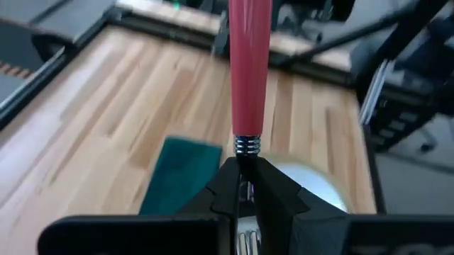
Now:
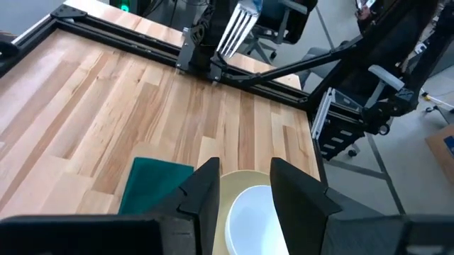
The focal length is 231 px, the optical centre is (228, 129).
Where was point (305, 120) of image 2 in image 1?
[353, 100]
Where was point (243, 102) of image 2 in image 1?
[281, 83]
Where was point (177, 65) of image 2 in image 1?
[212, 49]
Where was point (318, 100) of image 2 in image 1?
[370, 77]
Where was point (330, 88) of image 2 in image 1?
[385, 60]
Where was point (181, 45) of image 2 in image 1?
[217, 30]
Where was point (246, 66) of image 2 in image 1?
[286, 46]
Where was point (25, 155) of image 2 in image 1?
[78, 132]
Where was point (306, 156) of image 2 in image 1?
[351, 143]
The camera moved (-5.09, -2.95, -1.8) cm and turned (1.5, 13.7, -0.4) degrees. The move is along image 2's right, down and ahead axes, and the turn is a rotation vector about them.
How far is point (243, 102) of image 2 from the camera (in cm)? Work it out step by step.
Match in image 1: (281, 83)
Lens distortion: small
Corrected for the turn = (281, 83) rotated by (-1.5, -13.7, 0.4) degrees = (225, 91)
Disparity in x = 225 - 243 = -18 px
Pixels from centre = 225 - 228 = -3 px
Depth = (focal length * move right - pixels from centre * move ahead) / disparity = (231 * (-5.09) - (-3) * (-1.8)) / (-18) = (-1175.79 - 5.4) / (-18) = -1181.19 / (-18) = 65.6 cm
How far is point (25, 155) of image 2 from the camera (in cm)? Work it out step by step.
Match in image 1: (78, 132)
Lens distortion: small
Corrected for the turn = (78, 132) rotated by (-1.5, -13.7, 0.4) degrees = (-17, 138)
Disparity in x = -17 - 25 = -42 px
Pixels from centre = -17 - 228 = -245 px
Depth = (focal length * move right - pixels from centre * move ahead) / disparity = (231 * (-5.09) - (-245) * (-1.8)) / (-42) = (-1175.79 - 441) / (-42) = -1616.79 / (-42) = 38.5 cm
